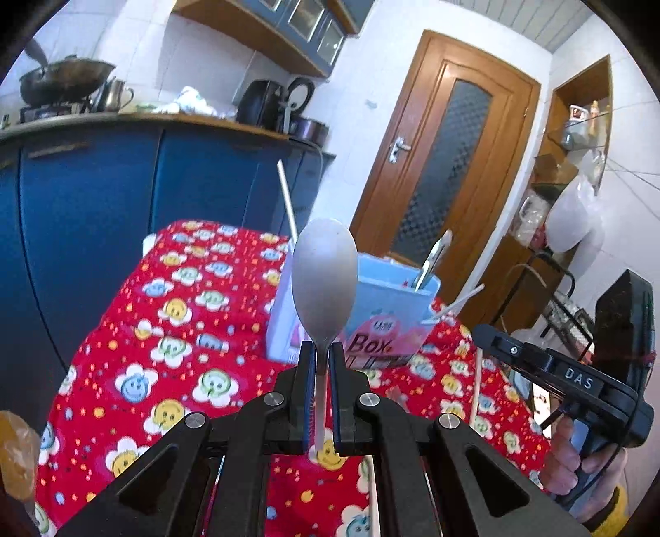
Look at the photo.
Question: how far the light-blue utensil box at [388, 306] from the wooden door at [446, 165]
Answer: approximately 1455 mm

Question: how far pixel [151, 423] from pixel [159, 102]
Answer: approximately 1201 mm

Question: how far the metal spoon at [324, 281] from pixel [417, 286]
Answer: approximately 238 mm

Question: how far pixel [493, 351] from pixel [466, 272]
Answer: approximately 1552 mm

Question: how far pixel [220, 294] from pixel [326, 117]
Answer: approximately 1584 mm

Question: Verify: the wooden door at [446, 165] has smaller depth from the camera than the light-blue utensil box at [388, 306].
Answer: no

